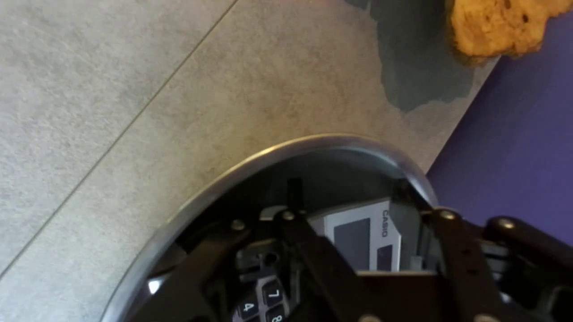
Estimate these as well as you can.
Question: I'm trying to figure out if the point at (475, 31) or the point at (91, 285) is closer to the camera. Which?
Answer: point at (91, 285)

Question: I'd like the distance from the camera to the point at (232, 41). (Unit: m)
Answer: 0.182

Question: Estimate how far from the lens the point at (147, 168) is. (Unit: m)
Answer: 0.172

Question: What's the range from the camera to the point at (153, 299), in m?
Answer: 0.085

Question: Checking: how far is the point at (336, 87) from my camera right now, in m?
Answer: 0.227

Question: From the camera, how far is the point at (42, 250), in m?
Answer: 0.155

